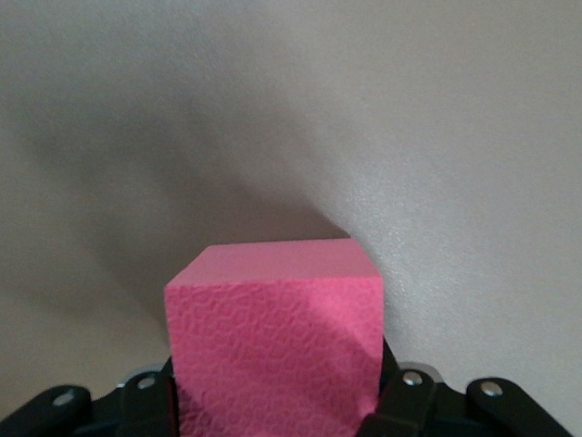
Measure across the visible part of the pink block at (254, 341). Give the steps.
Actual size ≈ 5.8 cm
Opposite edges: (171, 341), (381, 341)
Size in the image = 381 - 171 = 210 px
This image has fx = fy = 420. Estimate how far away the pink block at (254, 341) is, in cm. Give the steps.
Distance from the camera = focal length * actual size / size in the image = 420 * 5.8 / 210 = 11.6 cm
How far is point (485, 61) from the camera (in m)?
0.176
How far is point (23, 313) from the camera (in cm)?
16.4
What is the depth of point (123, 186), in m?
0.166
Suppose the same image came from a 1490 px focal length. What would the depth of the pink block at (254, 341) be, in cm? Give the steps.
Distance from the camera = focal length * actual size / size in the image = 1490 * 5.8 / 210 = 41.2 cm
